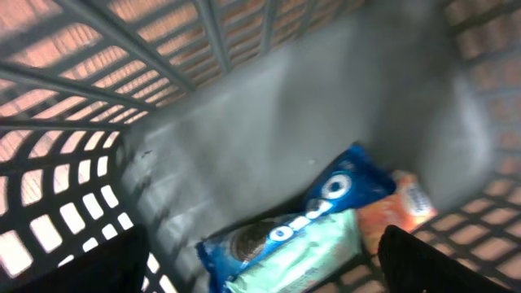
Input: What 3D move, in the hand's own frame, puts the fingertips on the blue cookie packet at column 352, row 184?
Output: Right 8.0 centimetres; down 6.1 centimetres; forward 12.6 centimetres.
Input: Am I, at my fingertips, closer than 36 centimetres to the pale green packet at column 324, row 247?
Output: Yes.
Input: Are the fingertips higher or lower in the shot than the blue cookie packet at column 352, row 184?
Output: Lower.
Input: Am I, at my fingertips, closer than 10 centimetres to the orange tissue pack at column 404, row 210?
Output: No.
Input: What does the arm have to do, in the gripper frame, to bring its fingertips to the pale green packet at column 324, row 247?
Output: Right 5.5 centimetres; down 10.9 centimetres; forward 9.9 centimetres.
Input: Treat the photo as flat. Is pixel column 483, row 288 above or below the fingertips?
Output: Below.
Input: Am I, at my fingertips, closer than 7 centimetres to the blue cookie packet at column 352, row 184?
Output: No.
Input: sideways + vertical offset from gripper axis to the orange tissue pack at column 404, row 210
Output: Right 13.5 centimetres; down 9.3 centimetres.
